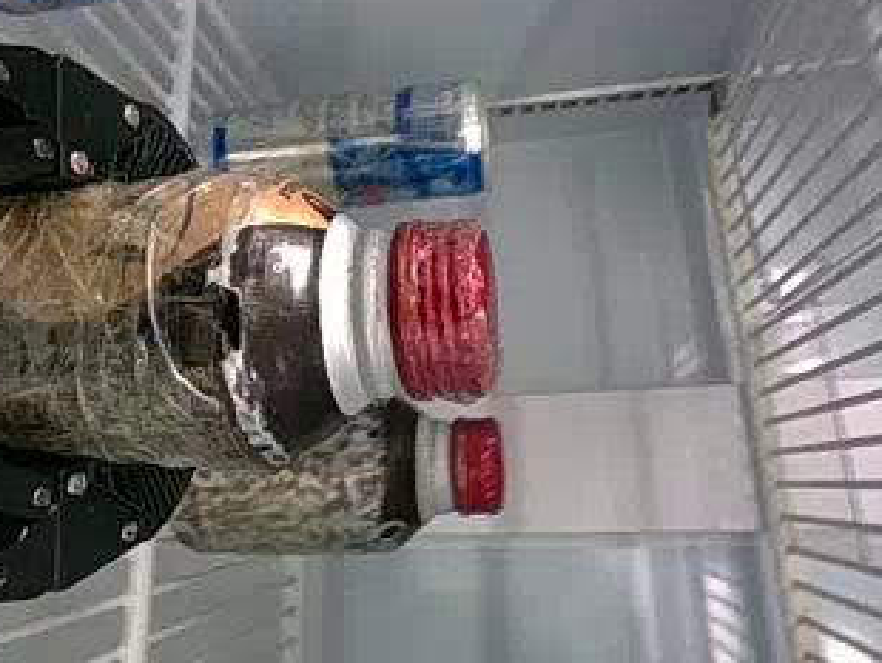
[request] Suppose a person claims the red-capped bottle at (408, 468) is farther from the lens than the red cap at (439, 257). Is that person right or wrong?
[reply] right
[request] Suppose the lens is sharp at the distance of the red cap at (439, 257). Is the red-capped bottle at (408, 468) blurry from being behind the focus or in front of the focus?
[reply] behind the focus
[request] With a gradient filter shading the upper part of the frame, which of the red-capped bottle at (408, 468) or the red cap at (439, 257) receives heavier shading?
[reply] the red cap
